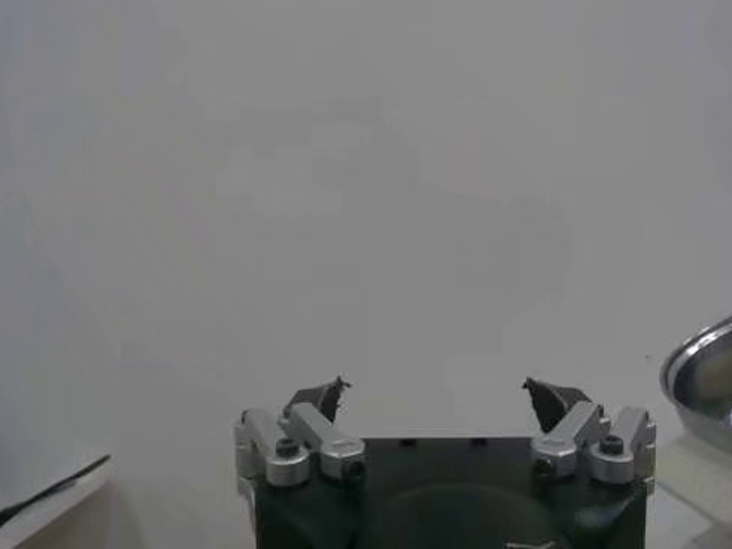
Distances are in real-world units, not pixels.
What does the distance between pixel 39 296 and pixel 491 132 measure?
0.645m

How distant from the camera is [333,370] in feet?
2.243

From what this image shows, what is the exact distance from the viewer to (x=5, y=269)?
0.699 m

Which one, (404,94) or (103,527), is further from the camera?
(103,527)

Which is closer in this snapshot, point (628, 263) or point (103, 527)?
point (628, 263)

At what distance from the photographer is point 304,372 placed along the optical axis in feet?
2.253

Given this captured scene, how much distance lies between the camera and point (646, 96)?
0.609m

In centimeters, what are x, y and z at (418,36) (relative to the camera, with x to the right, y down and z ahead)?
(6.7, -30.3, 62.1)

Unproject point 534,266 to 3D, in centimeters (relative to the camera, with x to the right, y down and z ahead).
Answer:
(22.9, -1.1, 64.8)

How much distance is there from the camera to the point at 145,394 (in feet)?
2.315

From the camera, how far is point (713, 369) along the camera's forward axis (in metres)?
0.385

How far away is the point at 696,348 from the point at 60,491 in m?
0.780

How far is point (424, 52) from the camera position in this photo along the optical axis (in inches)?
24.55

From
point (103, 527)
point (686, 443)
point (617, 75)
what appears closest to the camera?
point (686, 443)

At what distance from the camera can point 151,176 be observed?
2.193ft

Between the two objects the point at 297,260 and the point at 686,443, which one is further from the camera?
the point at 297,260

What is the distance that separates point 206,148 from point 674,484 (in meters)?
0.619

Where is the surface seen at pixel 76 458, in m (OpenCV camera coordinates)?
(-0.406, 0.260, 0.724)

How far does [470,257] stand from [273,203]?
27.1 centimetres

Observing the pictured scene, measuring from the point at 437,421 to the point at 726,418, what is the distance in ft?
1.235

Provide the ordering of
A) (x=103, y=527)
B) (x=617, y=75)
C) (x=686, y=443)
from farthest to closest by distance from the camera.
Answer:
(x=103, y=527) > (x=617, y=75) > (x=686, y=443)

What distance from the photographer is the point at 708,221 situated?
62.3 centimetres

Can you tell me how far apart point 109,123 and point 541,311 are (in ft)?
2.045
